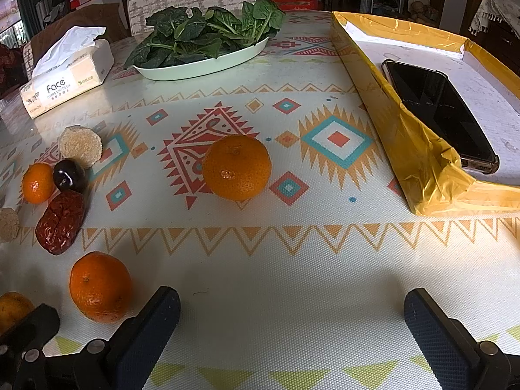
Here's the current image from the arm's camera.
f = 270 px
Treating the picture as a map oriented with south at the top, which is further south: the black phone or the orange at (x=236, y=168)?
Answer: The black phone
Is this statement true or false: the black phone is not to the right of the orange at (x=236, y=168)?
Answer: False
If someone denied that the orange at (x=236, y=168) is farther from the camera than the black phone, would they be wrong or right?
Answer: Right
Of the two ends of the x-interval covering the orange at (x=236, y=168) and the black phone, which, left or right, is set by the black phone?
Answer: Right
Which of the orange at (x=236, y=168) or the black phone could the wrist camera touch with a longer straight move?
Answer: The black phone
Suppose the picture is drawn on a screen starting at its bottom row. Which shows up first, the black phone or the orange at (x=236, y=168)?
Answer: The orange
